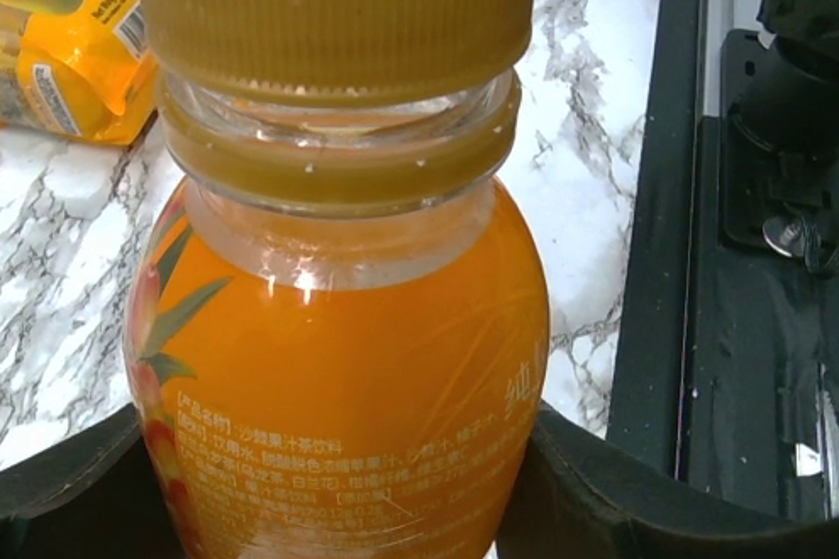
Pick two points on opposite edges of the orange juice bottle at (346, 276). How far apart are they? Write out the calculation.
Actual span ≈ 5.2 cm
Endpoints: (138, 276), (541, 276)
Span in the image = 541 − 138 = 403 px
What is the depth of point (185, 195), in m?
0.080
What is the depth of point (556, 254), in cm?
37.1
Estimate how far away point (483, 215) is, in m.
0.077
